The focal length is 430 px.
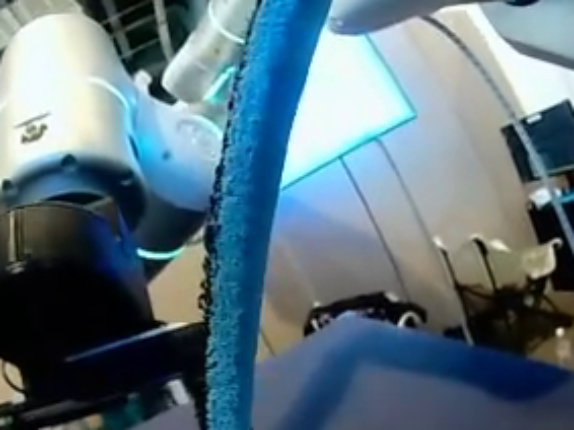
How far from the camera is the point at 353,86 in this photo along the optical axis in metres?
1.69

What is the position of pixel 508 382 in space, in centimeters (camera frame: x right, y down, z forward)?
(24.3, 16.2, 39.1)

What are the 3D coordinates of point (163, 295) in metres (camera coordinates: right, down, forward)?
(-0.677, 0.429, 2.253)

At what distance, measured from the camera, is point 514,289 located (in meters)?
2.05

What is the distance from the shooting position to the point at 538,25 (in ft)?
1.43

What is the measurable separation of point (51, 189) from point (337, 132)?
65.25 inches

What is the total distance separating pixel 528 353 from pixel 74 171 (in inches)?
82.33

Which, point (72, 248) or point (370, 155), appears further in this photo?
point (370, 155)

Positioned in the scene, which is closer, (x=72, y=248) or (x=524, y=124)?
(x=72, y=248)

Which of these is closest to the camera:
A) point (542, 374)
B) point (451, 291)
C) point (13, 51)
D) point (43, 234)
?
point (43, 234)

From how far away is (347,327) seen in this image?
2.926ft

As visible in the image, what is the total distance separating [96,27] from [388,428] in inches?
18.82

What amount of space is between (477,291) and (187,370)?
2224 mm

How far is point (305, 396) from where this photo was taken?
62.4cm

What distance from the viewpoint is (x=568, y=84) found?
2111mm

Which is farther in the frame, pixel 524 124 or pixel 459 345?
pixel 524 124

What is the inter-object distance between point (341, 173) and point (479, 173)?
2.777 feet

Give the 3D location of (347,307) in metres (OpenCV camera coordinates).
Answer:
(0.262, 0.384, 1.783)

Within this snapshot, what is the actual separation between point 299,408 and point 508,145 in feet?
7.75

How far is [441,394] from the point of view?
1.445 feet

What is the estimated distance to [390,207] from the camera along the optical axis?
86.44 inches

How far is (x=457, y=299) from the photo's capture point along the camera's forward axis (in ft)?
7.13

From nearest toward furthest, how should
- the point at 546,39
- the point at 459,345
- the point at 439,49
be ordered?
the point at 546,39 < the point at 459,345 < the point at 439,49
